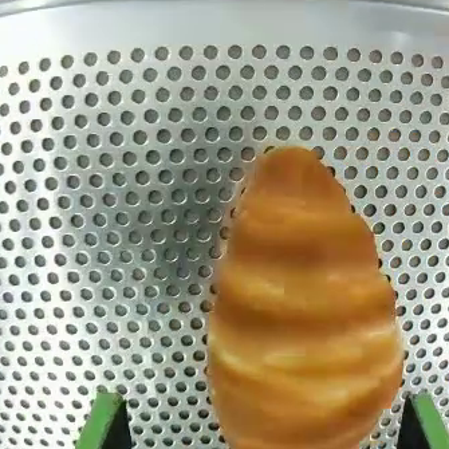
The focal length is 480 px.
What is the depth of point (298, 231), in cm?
14.2
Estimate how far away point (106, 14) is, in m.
0.14
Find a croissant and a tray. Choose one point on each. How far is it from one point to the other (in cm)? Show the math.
Croissant: at (304, 326), depth: about 14.1 cm
Tray: at (35, 204), depth: about 15.9 cm
Difference in the image plane: about 10.2 cm
Depth difference = 15.9 - 14.1 = 1.8 cm
Distance = sqrt(difference in the image plane^2 + depth difference^2) = sqrt(10.2^2 + 1.8^2) = 10.4 cm
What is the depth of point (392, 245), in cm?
18.1
